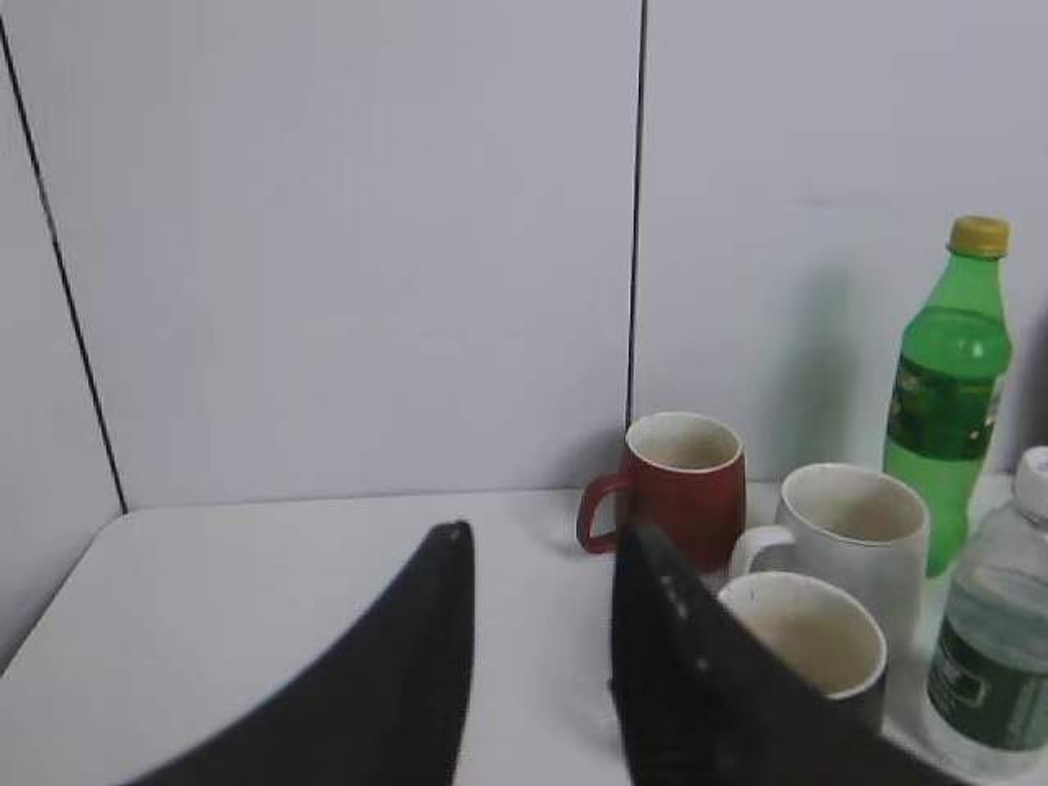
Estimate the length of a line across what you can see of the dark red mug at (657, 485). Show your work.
True span ~ 9.9 cm
Opposite edges: (601, 476), (744, 500)
Span in pixels = sqrt((744 - 601)**2 + (500 - 476)**2) = 145 px
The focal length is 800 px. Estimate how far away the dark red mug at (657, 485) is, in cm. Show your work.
Distance from the camera = focal length * true span / span in pixels = 800 * 9.9 / 145 = 54.6 cm
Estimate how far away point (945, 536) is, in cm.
53.2
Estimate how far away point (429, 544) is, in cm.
10.8
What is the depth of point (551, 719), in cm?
44.8
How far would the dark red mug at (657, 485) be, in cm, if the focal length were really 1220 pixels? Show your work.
Distance from the camera = focal length * true span / span in pixels = 1220 * 9.9 / 145 = 83.3 cm
